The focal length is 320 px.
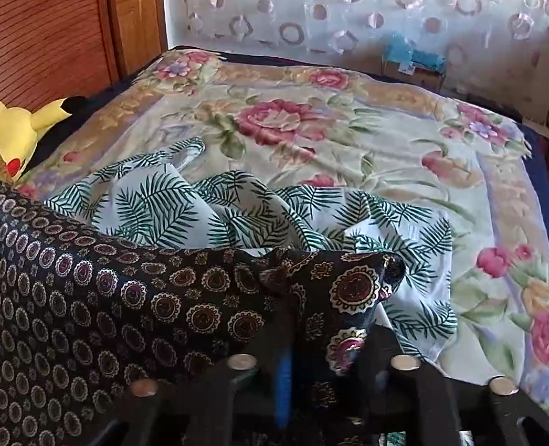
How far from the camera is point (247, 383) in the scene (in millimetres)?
74

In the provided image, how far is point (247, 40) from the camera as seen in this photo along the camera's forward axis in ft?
5.948

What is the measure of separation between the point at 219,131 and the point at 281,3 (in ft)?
4.038

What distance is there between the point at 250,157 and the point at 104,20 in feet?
2.730

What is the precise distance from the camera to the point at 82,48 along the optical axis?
0.899 metres

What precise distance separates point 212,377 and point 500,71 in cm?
194.9

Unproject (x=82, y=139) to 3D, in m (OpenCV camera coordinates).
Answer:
(-0.522, -0.215, 0.763)

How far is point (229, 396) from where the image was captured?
0.221 ft

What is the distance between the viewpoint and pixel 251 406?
68 mm

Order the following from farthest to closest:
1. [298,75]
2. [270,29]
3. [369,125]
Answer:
[270,29], [298,75], [369,125]

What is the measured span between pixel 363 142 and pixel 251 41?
1.375 meters

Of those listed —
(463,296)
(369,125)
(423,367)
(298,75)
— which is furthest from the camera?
(298,75)

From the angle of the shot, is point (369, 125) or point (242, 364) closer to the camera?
point (242, 364)

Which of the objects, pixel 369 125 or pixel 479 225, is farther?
pixel 369 125

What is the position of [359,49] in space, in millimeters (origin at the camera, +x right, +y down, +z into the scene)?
(441, -968, 1622)

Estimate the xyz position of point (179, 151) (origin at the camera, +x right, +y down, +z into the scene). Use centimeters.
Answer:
(-23.0, -16.6, 76.0)

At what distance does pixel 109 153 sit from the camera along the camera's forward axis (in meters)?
0.746

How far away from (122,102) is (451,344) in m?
1.072

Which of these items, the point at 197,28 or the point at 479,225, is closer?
the point at 479,225

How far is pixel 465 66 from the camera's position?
1.427 m

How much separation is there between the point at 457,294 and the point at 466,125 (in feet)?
2.243

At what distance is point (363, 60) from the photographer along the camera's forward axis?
5.440 ft

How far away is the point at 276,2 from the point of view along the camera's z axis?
1.585 meters
